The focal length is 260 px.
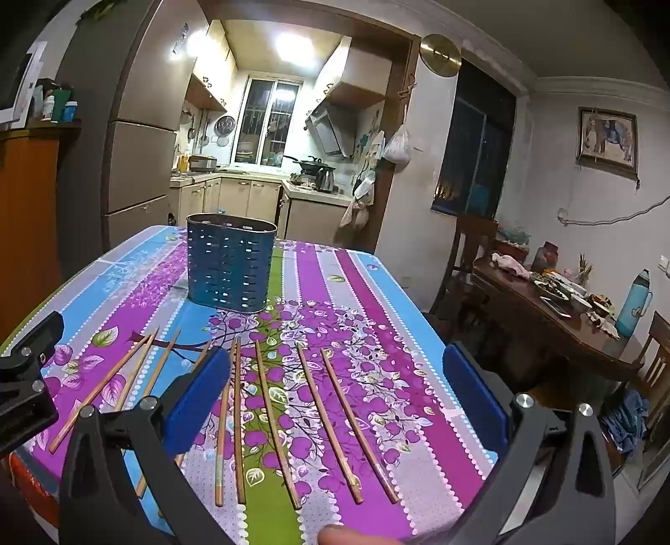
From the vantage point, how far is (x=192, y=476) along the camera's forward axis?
5.86 inches

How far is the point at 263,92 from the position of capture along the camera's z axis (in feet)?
9.149

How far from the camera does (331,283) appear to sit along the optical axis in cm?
58.0

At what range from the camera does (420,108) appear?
4.412ft

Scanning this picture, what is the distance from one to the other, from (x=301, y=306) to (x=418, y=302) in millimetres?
1705

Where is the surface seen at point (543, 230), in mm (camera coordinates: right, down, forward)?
(1708, -388, 1587)

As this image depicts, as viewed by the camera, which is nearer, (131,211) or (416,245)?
(131,211)

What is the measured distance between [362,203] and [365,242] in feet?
0.918

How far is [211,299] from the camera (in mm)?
389

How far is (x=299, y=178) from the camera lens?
2169 millimetres

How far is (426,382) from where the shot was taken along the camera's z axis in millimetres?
338

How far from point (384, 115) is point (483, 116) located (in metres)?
0.889

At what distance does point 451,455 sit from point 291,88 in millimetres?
3967

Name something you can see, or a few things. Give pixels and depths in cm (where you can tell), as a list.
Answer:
- dark dining table (522, 295): 78.8 cm
- blue flask (635, 304)

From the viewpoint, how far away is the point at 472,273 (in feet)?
3.436

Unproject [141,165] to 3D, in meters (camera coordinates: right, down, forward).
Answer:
(-0.824, -0.471, 0.770)

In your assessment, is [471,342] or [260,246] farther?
[471,342]

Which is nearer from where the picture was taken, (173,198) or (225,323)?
(225,323)
